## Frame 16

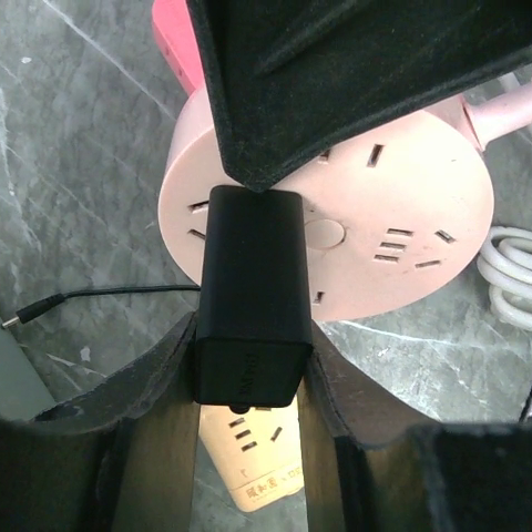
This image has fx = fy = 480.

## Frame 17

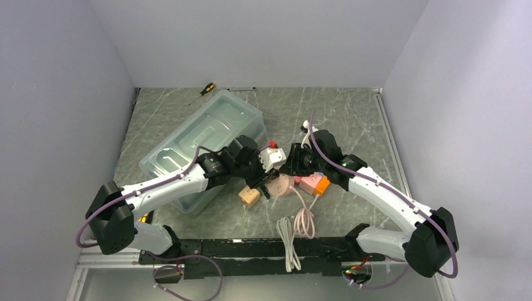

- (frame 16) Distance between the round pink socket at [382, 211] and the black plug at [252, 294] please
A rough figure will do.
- The round pink socket at [382, 211] and the black plug at [252, 294] are 5 centimeters apart.
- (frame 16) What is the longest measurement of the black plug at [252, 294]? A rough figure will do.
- The actual length of the black plug at [252, 294] is close to 6 centimeters.
